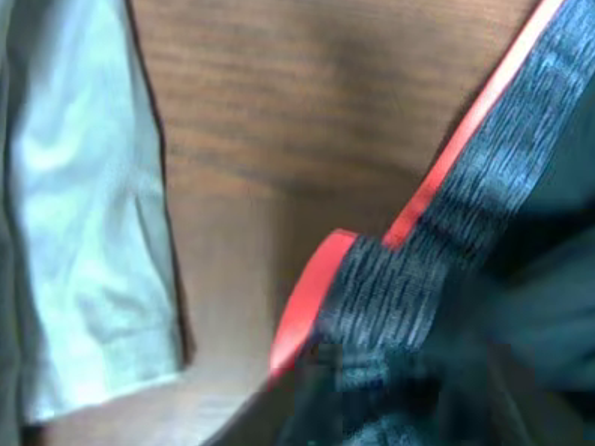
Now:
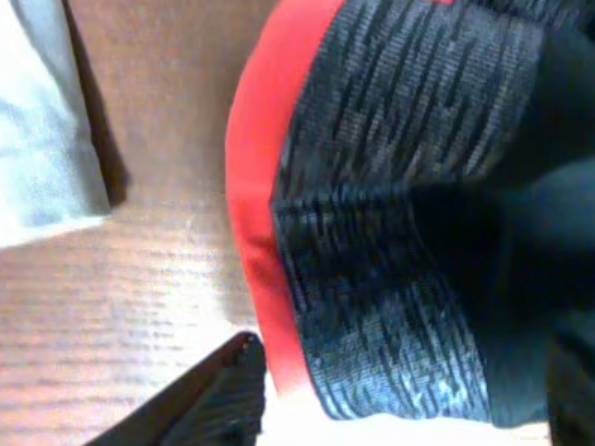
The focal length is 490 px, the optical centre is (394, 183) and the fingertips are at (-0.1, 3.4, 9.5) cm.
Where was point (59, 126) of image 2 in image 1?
[164, 315]
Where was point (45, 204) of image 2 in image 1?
[152, 366]
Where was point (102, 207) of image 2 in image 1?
[180, 367]
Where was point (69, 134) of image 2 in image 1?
[170, 320]
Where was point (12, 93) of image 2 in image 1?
[140, 294]
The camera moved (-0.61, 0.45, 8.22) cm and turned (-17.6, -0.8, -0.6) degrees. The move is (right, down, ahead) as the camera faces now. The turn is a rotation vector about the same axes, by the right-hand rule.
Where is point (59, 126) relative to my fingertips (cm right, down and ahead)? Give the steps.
Match in image 1: (164, 315)
Lens distortion: small
Without the rotation = (164, 315) rotated by (17.6, 0.8, 0.6) degrees = (179, 159)
Parallax in x = 179 − 59 = 120 px
Pixels from centre = 179 − 394 = -215 px
Depth = (focal length × move right − pixels from centre × move ahead) ÷ parallax = (490 × (-0.61) − (-215) × 8.22) ÷ 120 = (-298.9 − (-1767.3)) ÷ 120 = 1468.4 ÷ 120 = 12.2 cm
Right of the camera ≈ -8.5 cm
Down from the camera ≈ -1.4 cm
Offset = (right, down, depth) − fingertips = (-8.5, -1.4, 12.2) − (-0.1, 3.4, 9.5) = (-8.4, -4.8, 2.7) cm
Is that point where the fingertips would close? no
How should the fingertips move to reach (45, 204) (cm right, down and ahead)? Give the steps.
Match in image 1: (152, 366)
Lens distortion: small
Without the rotation = (152, 366) rotated by (17.6, 0.8, 0.6) degrees = (174, 205)
Parallax in x = 174 − 45 = 129 px
Pixels from centre = 174 − 394 = -220 px
Depth = (focal length × move right − pixels from centre × move ahead) ÷ parallax = (490 × (-0.61) − (-220) × 8.22) ÷ 129 = (-298.9 − (-1808.4)) ÷ 129 = 1509.5 ÷ 129 = 11.7 cm
Right of the camera ≈ -8.5 cm
Down from the camera ≈ 0.5 cm
Offset = (right, down, depth) − fingertips = (-8.5, 0.5, 11.7) − (-0.1, 3.4, 9.5) = (-8.4, -2.9, 2.2) cm
Is that point where the fingertips would close? no
